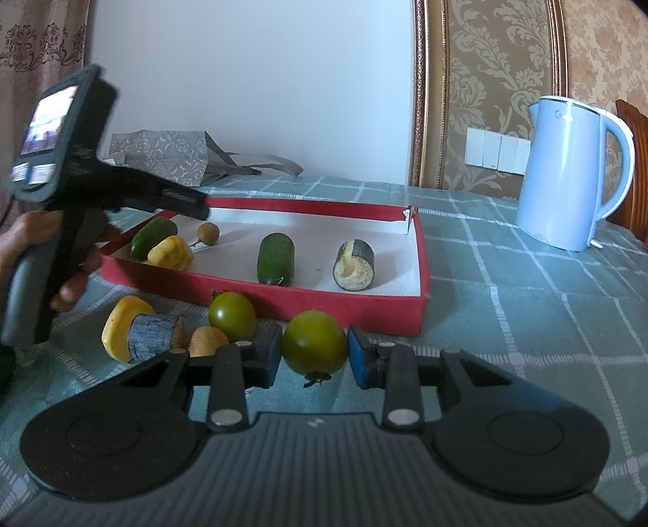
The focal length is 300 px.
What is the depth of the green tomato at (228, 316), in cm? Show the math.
True size ≈ 3.3 cm
Endpoints: (208, 316), (256, 316)
Apparent size = 256 − 208 = 48 px
Depth = focal length × true size / apparent size = 300 × 3.3 / 48 = 20.6 cm
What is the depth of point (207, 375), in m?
0.083
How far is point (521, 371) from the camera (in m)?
0.167
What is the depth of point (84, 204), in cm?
16.0
